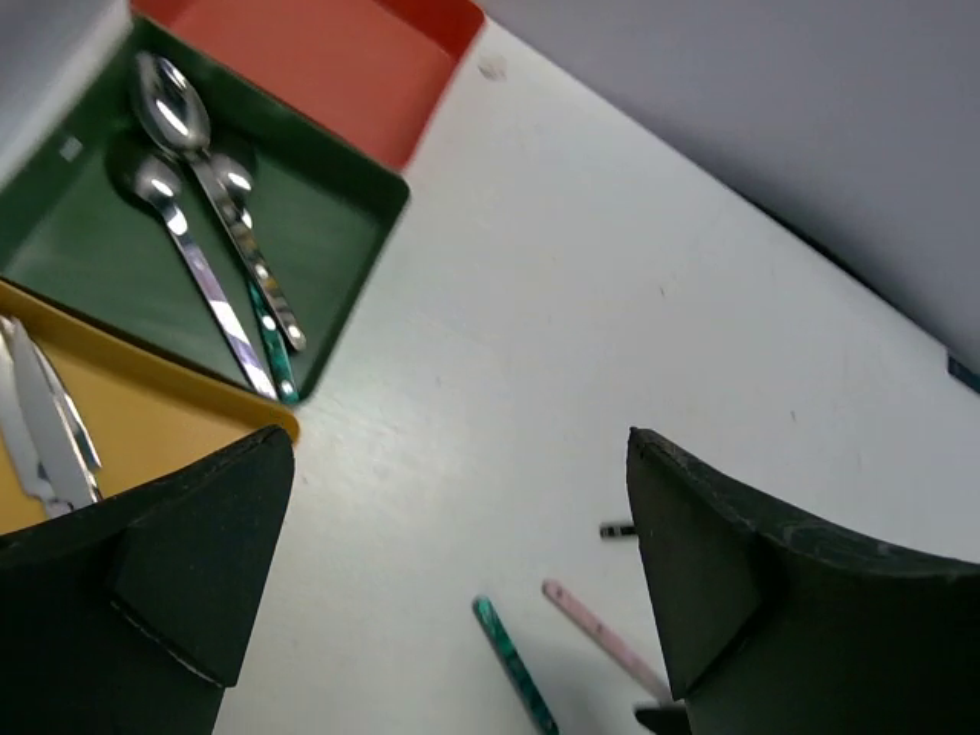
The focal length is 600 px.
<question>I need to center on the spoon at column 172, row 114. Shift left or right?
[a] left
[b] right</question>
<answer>a</answer>
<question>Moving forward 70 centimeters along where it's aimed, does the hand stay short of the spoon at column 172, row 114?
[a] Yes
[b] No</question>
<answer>b</answer>
